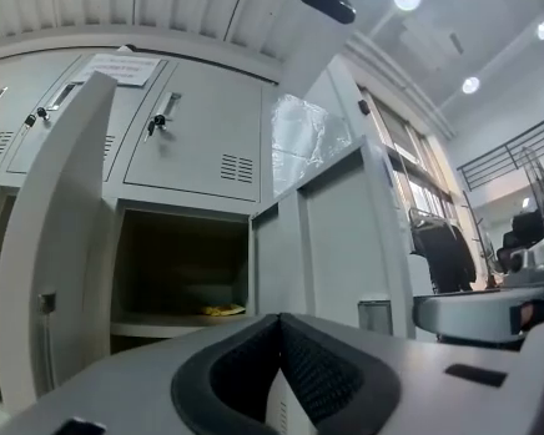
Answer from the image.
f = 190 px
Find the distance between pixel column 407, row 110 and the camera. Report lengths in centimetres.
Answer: 375 centimetres
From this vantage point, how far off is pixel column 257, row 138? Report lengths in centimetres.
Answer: 44 centimetres
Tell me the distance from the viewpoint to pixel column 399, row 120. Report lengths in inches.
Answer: 149 inches
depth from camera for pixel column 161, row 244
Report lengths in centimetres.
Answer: 59 centimetres
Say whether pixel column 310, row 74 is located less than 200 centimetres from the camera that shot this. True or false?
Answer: True
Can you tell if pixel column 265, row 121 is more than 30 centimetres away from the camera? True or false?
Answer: True
